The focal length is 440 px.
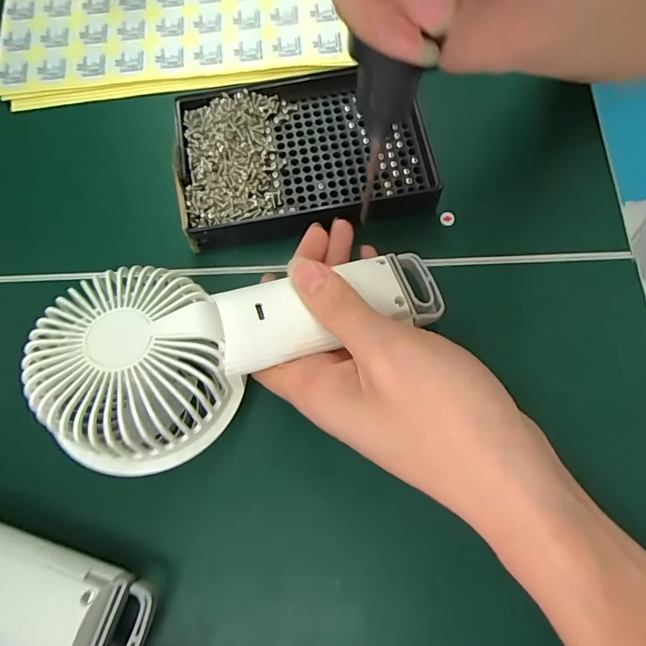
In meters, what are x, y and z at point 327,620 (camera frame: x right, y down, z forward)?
(0.002, 0.145, 0.215)

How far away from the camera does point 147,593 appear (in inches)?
7.30

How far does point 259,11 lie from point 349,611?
1.203ft

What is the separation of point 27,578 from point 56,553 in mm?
14

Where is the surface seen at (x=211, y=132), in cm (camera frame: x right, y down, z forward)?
(-6.3, -10.8, 25.0)

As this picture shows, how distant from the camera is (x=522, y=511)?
14.2 centimetres

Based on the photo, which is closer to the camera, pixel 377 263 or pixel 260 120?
pixel 377 263

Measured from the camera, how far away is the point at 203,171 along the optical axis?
0.245 meters

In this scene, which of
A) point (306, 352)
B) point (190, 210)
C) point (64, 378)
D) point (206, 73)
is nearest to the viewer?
point (64, 378)

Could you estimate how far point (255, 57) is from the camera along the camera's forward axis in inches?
11.28

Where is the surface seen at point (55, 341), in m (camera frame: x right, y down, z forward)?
(-0.108, 0.007, 0.177)

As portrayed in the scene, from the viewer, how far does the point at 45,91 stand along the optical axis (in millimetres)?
282

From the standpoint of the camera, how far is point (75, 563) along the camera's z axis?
0.188 m

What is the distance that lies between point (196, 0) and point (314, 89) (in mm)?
120

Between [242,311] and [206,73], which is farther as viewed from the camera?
[206,73]

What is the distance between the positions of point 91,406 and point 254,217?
0.125 metres

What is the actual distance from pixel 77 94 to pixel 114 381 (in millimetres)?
218

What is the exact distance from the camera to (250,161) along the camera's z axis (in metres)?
0.247

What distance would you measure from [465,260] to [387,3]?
6.07 inches

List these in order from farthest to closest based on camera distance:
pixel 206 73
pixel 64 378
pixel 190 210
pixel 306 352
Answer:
pixel 206 73, pixel 190 210, pixel 306 352, pixel 64 378

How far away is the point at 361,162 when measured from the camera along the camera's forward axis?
25.1 centimetres

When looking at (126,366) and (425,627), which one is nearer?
(126,366)

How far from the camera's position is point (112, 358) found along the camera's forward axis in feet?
0.570
